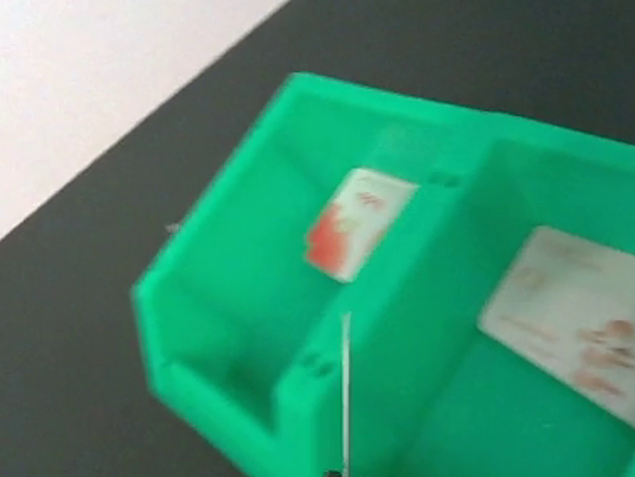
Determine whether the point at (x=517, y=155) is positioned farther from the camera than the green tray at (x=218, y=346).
No.
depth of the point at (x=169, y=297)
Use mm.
326
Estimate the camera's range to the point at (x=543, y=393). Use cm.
27.4
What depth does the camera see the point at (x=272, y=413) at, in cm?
33.5
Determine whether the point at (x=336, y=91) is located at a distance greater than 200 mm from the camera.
Yes.
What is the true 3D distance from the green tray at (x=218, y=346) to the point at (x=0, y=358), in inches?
9.1
